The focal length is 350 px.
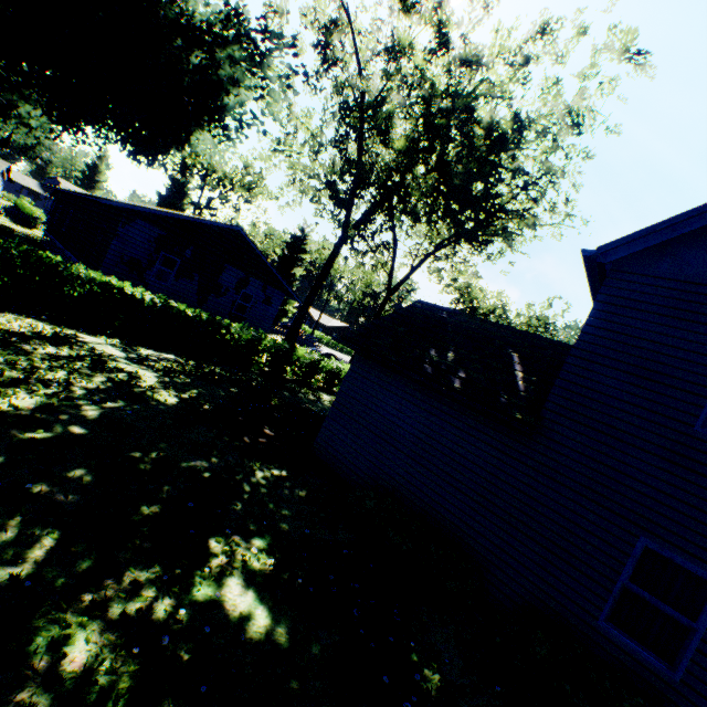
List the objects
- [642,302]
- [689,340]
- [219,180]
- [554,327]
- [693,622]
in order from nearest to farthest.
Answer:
[693,622] < [689,340] < [642,302] < [219,180] < [554,327]

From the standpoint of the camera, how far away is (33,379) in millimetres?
7246

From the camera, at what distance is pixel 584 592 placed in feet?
19.5

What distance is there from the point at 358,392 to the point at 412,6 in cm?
2057

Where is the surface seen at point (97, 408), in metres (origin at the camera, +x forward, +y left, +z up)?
(7.29, 5.27, -1.13)

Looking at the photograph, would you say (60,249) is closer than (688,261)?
No

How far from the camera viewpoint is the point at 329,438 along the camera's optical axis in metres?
10.1

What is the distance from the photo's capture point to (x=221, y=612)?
406 cm

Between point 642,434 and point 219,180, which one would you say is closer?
point 642,434

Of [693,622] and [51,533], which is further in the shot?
[693,622]

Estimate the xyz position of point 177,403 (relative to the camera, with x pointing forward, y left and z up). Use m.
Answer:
(9.39, 4.68, -1.34)

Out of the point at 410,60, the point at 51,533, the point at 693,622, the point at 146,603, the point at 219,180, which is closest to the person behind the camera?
the point at 146,603

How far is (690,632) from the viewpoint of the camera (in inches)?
204

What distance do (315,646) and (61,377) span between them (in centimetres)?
757

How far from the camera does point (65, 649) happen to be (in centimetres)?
306

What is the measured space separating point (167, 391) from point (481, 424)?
27.0 ft

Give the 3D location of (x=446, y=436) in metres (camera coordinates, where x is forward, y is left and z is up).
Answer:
(8.05, -2.12, -1.90)

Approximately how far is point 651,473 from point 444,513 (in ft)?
12.3

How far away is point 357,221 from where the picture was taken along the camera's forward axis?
2605cm

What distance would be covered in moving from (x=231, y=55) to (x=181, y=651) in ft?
71.4

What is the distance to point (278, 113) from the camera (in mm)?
21844

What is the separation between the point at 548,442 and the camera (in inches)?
269

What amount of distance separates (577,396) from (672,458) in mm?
1624
